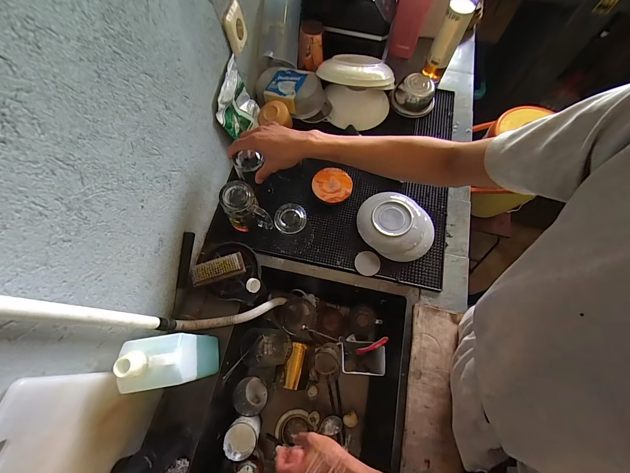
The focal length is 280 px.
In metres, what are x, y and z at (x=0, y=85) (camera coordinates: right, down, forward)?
(-0.262, -0.126, 0.232)

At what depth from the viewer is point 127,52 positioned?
1.134 ft

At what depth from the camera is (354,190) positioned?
70.2 cm

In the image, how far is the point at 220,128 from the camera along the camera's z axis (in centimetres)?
61.1

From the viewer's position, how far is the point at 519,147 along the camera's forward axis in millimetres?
337

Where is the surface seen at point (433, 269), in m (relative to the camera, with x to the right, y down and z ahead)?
(0.270, 0.074, 0.635)

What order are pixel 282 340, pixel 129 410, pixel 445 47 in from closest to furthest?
pixel 129 410 < pixel 282 340 < pixel 445 47

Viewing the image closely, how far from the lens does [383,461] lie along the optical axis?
70.1cm

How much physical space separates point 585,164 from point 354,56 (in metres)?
0.68

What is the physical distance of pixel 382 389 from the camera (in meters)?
0.77

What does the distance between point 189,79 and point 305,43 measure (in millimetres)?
460

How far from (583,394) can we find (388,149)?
0.39 m

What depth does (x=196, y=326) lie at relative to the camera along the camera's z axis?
1.814 ft

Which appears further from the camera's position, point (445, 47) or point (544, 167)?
point (445, 47)

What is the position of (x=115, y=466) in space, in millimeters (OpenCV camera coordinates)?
(-317, 366, 442)

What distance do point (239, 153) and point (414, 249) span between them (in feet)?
1.44

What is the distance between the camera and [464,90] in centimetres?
85.7

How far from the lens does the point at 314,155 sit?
1.665 ft

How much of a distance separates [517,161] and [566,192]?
0.211 ft

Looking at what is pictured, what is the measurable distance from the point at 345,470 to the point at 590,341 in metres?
0.39

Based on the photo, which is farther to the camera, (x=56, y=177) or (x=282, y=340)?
(x=282, y=340)

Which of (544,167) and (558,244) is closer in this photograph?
(558,244)

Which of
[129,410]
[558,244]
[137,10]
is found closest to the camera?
[558,244]
